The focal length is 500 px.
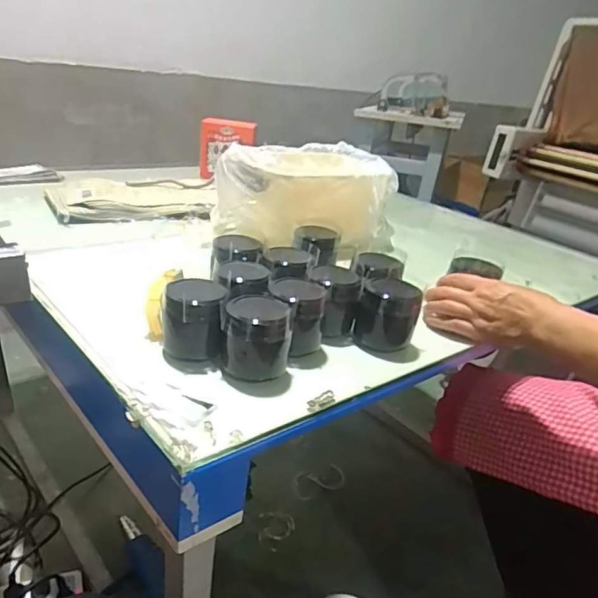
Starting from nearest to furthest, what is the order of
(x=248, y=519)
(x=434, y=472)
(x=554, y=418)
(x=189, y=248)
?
(x=554, y=418) < (x=189, y=248) < (x=248, y=519) < (x=434, y=472)

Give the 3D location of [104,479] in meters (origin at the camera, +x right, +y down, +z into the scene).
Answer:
(-0.442, 0.409, 1.042)

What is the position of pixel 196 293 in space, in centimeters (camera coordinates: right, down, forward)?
(-10.4, -0.4, 50.0)

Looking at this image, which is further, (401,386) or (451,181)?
(451,181)

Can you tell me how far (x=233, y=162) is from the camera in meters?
0.763

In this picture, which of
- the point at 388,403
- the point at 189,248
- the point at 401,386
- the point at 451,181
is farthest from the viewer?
the point at 451,181

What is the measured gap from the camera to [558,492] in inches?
24.01

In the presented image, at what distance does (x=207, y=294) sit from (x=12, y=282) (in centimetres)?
18.6

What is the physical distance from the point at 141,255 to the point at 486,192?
1586mm

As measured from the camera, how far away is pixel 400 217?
1318 mm

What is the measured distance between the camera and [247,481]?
1.411 ft

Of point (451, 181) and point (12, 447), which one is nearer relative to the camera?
point (12, 447)

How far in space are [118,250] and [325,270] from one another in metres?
0.350

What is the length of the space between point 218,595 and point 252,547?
0.446 feet

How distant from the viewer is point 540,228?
1325 mm

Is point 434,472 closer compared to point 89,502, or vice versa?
point 89,502

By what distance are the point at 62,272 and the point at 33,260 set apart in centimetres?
4.2

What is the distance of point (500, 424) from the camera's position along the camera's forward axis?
70.6cm

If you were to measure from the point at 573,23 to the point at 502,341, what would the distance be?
92.3 centimetres

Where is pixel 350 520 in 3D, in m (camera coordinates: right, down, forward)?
(0.117, 0.504, 1.080)

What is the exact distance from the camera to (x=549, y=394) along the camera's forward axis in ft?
2.285

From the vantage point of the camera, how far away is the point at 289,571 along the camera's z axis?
94.4 cm

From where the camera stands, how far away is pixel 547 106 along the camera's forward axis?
126.3 cm
